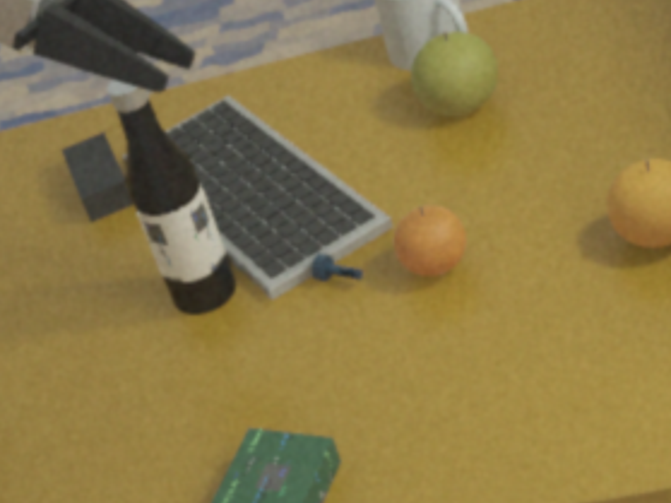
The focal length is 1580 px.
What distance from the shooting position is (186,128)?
160.8 centimetres

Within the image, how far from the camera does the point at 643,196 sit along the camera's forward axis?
1.293 metres

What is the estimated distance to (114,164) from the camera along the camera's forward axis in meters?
1.564

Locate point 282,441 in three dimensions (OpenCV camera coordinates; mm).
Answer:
(-41, 146, 1218)

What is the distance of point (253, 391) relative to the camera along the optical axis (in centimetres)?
131.3

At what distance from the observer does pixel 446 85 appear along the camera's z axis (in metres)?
1.493

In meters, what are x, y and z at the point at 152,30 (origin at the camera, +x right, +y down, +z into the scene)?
(-0.131, -0.159, 1.134)

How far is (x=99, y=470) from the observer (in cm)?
128.2

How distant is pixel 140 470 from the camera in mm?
1271

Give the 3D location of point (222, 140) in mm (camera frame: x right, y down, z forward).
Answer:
(-113, -111, 1581)

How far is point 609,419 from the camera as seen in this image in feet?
3.943

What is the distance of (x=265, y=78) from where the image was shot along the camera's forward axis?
1.677 metres
